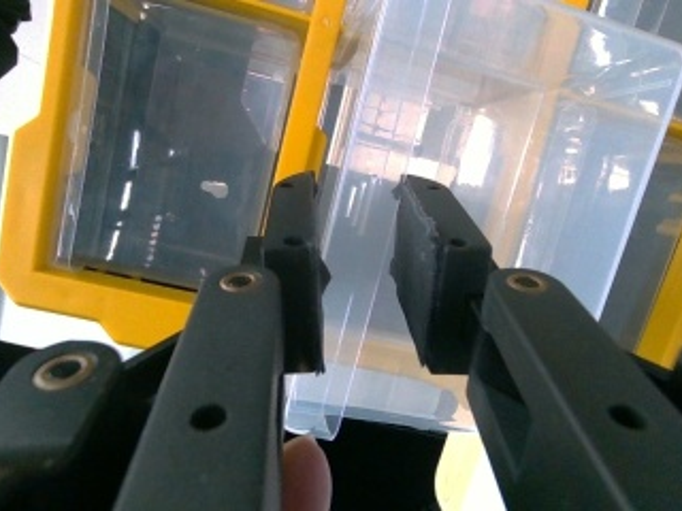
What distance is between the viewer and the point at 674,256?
0.716ft

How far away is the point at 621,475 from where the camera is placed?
4.7 cm

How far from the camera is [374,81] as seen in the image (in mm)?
106

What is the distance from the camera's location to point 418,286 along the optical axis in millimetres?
97

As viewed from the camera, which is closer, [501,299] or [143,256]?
[501,299]

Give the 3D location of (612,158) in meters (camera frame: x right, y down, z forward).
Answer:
(0.072, -0.026, 0.124)

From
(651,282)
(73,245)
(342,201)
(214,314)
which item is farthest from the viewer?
(651,282)

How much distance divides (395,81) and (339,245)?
40 mm

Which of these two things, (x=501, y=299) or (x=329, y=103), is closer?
(x=501, y=299)

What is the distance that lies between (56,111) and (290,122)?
0.285 ft

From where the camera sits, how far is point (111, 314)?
0.184 m

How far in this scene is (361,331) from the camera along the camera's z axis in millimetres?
117

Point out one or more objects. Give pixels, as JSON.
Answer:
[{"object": "clear drawer", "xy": [474, 182]}]

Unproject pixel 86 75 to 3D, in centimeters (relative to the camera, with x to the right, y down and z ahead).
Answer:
(-9.6, -6.8, 17.2)

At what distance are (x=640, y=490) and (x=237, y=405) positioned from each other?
0.043m

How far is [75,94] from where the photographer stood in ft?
0.560

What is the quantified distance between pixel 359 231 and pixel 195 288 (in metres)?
0.113

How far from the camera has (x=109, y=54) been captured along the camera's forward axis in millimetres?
176
